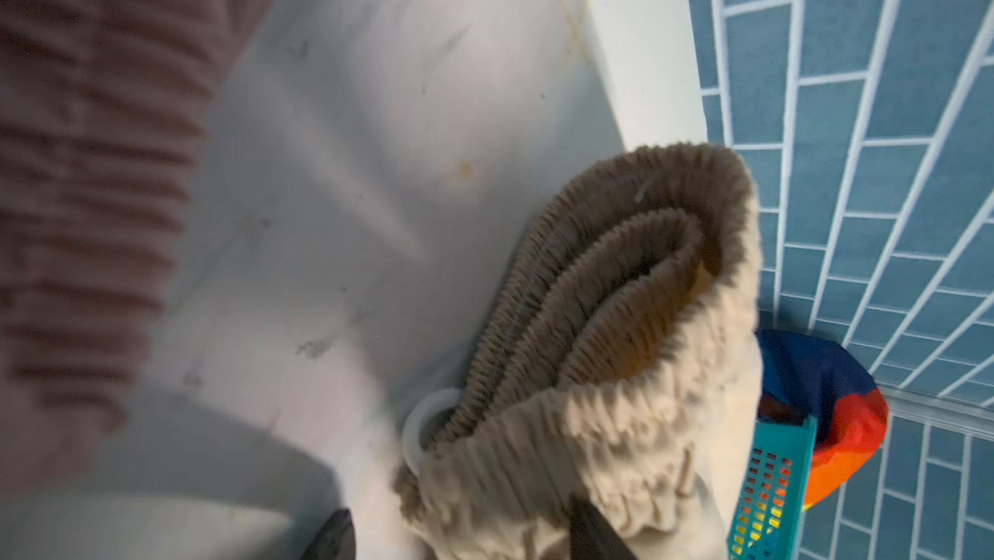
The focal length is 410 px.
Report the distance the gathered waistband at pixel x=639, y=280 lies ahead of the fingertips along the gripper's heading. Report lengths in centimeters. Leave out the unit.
3.4
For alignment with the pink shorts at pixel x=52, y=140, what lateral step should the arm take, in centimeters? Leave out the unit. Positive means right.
-5.2
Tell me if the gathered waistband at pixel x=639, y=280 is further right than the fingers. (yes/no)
Yes
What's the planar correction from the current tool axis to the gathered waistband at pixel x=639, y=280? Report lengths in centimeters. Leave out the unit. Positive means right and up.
(4.8, 4.0)
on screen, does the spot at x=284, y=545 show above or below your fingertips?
Below
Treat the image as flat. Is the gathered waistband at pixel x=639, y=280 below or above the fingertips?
Above
